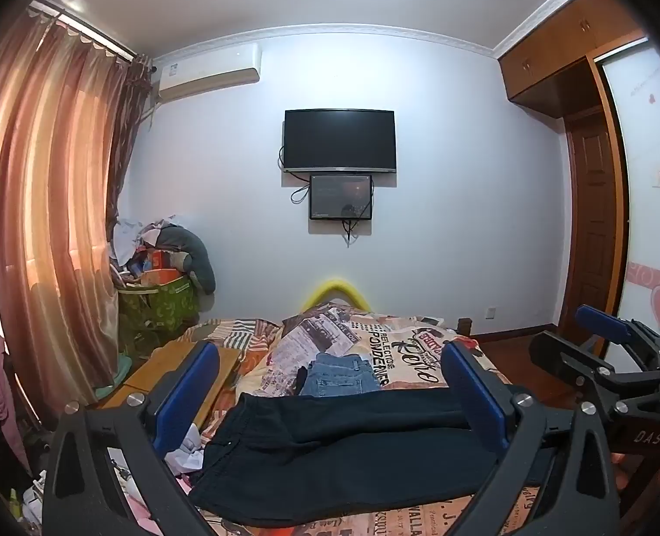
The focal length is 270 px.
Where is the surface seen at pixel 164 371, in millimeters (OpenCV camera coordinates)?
(-557, 347, 722)

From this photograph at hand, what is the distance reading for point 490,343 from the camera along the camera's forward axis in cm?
185.3

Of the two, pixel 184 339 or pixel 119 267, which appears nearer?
pixel 184 339

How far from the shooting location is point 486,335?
187.4 cm

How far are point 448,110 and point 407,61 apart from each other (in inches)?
19.26

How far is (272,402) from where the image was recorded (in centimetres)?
58.1

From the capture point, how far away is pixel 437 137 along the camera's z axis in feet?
5.247

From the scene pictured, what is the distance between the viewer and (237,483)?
1.072 ft

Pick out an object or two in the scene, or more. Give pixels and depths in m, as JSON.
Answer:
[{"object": "printed cover", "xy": [394, 347], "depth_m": 0.869}, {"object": "television", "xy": [339, 139], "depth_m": 1.552}]

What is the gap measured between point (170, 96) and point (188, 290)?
5.048 feet

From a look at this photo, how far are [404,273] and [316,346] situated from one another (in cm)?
106.2

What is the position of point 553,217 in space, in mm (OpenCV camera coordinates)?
(1944, -436, 1687)

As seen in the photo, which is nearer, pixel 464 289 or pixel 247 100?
pixel 247 100

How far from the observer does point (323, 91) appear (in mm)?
1545

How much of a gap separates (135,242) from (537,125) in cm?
336.4

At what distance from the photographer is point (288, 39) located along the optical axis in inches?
56.90

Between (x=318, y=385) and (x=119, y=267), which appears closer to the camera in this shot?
(x=318, y=385)

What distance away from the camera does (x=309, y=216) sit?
170.4 cm
